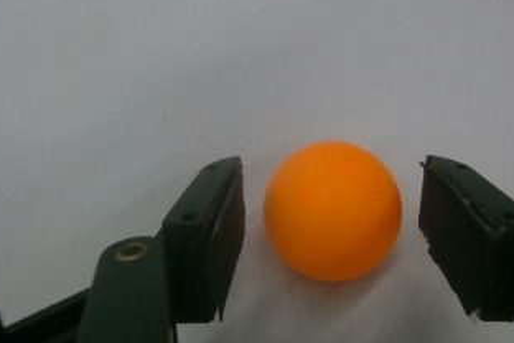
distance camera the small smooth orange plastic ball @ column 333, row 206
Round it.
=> Approximately 4 inches.
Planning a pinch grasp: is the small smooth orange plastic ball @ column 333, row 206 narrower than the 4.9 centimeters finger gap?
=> Yes.
